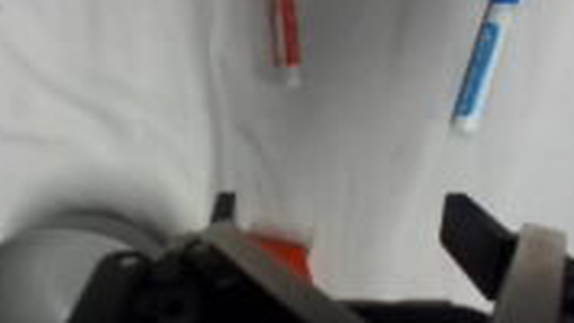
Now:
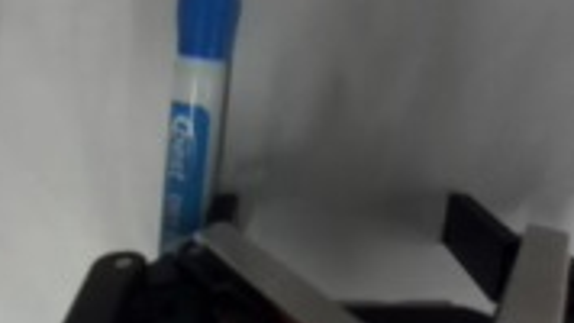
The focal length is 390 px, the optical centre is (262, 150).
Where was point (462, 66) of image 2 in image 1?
[570, 9]
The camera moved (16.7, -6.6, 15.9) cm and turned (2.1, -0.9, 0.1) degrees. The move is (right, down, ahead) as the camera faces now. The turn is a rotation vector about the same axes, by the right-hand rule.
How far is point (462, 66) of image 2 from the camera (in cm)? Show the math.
Match in image 1: (570, 9)
Lens distortion: small
Without the rotation = (570, 9) rotated by (-2.1, 0.9, -0.1) degrees = (576, 23)
Parallax in x = 576 − 462 = 114 px
Pixels from centre = 576 − 262 = 314 px
Depth = (focal length × move right − pixels from centre × move ahead) ÷ parallax = (390 × 16.7 − 314 × 15.9) ÷ 114 = (6513 − 4992.6) ÷ 114 = 1520.4 ÷ 114 = 13.3 cm
